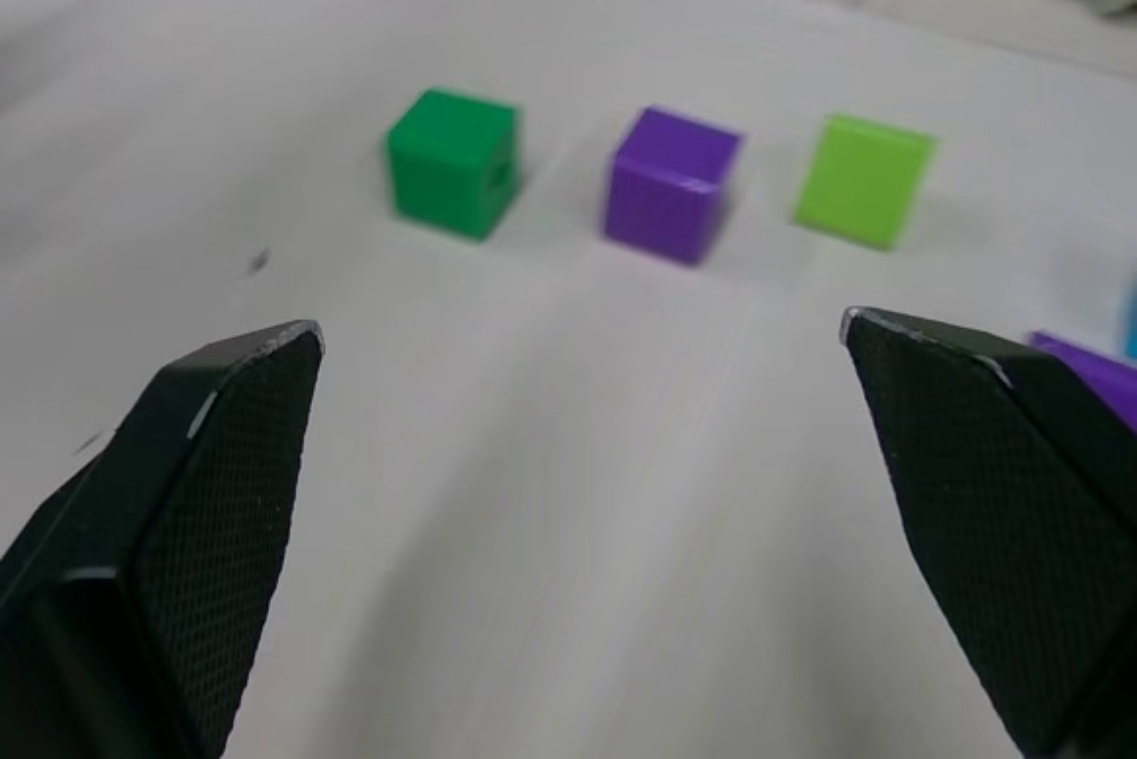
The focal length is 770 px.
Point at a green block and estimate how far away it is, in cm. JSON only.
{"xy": [451, 151], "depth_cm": 21.4}
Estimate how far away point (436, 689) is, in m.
0.140
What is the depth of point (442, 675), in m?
0.142
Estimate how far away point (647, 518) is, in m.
0.162
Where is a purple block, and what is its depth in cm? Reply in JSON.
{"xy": [1112, 381], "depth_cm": 14.8}
